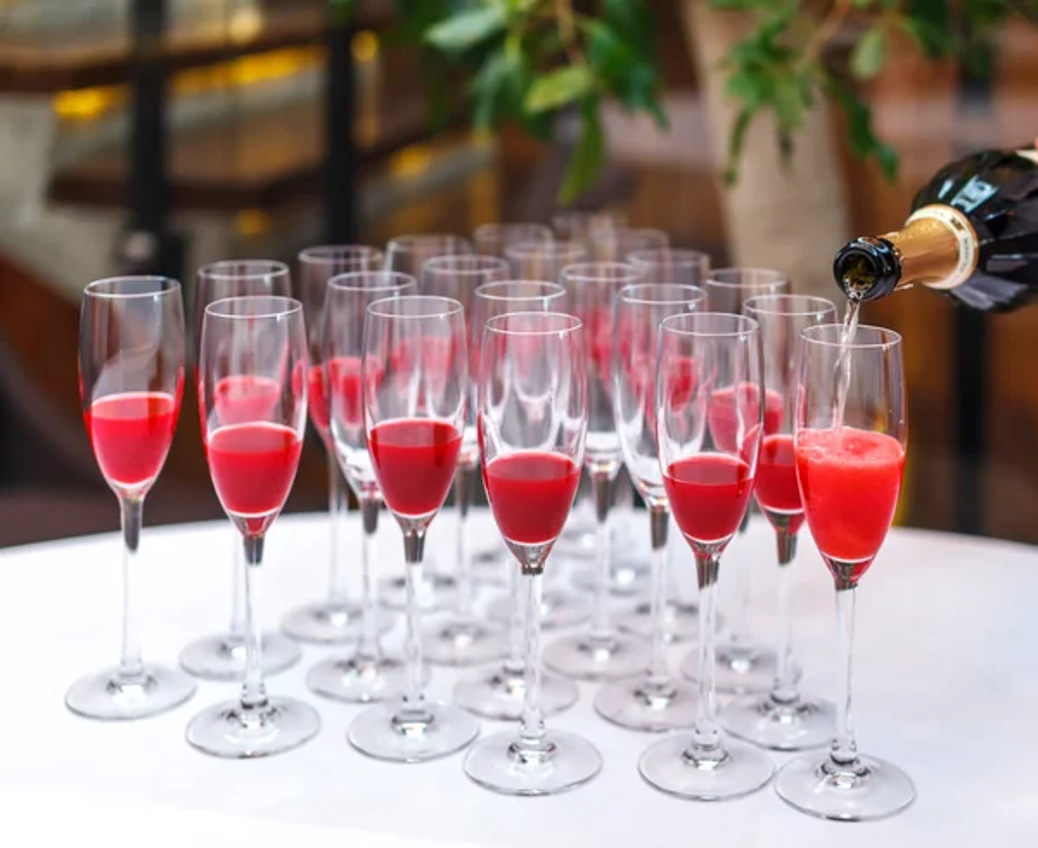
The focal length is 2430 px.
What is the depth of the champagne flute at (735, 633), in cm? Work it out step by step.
Edge pixels: (743, 267), (727, 690)
Real span ≈ 23.3 cm
Span in the image = √((743 - 727)² + (690 - 267)²) = 423 px
Depth = focal length × real span / span in the image = 2430 × 23.3 / 423 = 133.9 cm
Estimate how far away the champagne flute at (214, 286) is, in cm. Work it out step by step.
Edge pixels: (241, 259), (238, 679)
Real span ≈ 23.0 cm
Span in the image = √((241 - 238)² + (679 - 259)²) = 420 px
Depth = focal length × real span / span in the image = 2430 × 23.0 / 420 = 133.1 cm
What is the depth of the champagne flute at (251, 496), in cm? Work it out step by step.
Edge pixels: (254, 298), (251, 759)
Real span ≈ 23.1 cm
Span in the image = √((254 - 251)² + (759 - 298)²) = 461 px
Depth = focal length × real span / span in the image = 2430 × 23.1 / 461 = 121.8 cm
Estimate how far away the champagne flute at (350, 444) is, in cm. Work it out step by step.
Edge pixels: (369, 273), (352, 702)
Real span ≈ 22.9 cm
Span in the image = √((369 - 352)² + (702 - 273)²) = 429 px
Depth = focal length × real span / span in the image = 2430 × 22.9 / 429 = 129.7 cm
